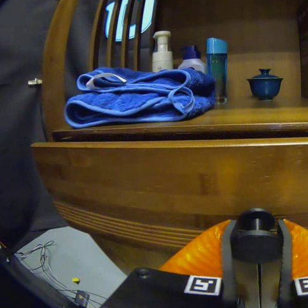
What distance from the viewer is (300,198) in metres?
0.114

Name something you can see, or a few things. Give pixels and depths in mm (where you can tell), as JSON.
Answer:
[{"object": "teal bottle", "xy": [217, 69], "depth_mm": 345}, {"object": "wooden countertop", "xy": [293, 116]}, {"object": "small blue-capped bottle", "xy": [192, 56], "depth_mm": 375}, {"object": "folded blue towel", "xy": [137, 97], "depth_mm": 223}, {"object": "white pump bottle", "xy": [161, 51], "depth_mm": 389}, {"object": "dark blue lidded cup", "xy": [264, 84], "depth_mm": 314}]

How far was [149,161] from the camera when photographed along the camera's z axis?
0.515 feet

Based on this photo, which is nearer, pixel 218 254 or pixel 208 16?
pixel 218 254

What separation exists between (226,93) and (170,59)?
5.80 inches

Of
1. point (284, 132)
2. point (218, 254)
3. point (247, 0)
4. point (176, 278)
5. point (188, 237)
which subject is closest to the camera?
point (176, 278)

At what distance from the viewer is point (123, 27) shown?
1.266 feet

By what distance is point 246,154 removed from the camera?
0.121 m

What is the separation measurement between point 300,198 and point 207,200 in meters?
0.067

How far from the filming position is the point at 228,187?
0.445 ft

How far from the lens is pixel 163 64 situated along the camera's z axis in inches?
15.66

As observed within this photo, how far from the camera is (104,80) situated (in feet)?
0.806

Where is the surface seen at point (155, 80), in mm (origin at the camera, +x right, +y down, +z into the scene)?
(-5, -99, 241)

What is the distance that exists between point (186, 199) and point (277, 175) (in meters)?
0.071

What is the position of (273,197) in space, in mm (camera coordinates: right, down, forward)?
(79, 36, 123)

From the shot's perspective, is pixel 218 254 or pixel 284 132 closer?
pixel 218 254

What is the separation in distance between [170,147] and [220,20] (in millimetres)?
480

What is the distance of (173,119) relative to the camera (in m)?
0.208
